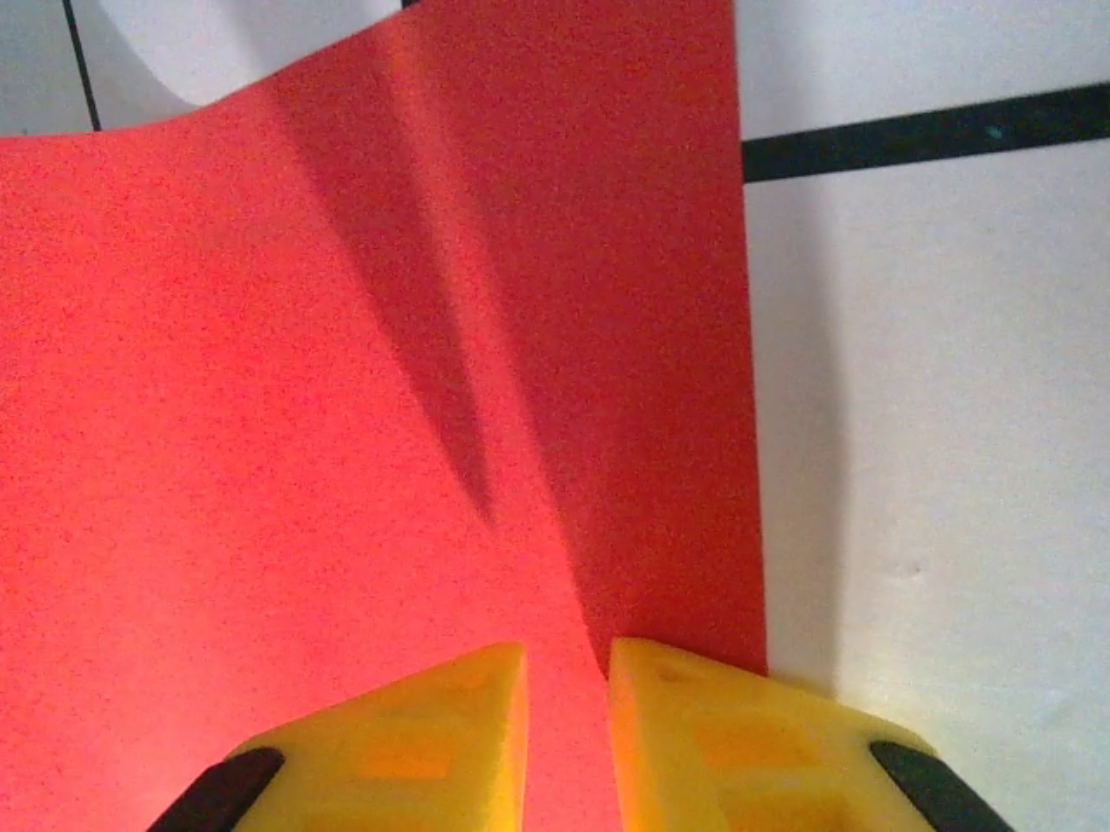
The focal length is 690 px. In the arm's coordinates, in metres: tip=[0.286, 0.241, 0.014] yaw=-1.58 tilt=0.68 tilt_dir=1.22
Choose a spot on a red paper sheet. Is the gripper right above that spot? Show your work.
Red paper sheet: pixel (375, 347)
Where the gripper would land: (585, 663)
Error right in the picture ~ -0.036 m
Error up in the picture ~ 0.042 m
Picture right, in the arm's axes = (cos(yaw), sin(yaw)) = (cos(-1.58), sin(-1.58)) = (-0.009, -1.000)
Picture up, in the arm's axes = (-sin(yaw), cos(yaw)) = (1.000, -0.009)
Move = error right * picture right + error up * picture up = -0.036 * (-0.009, -1.000) + 0.042 * (1.000, -0.009) = (0.042, 0.036) m
Goal = tip + move = (0.286, 0.241) + (0.042, 0.036) = (0.328, 0.277) m
Length of the move = sqrt(0.042**2 + 0.036**2) = 0.055 m
Lined up (within 0.02 m)? 0.055 >= 0.02, so no
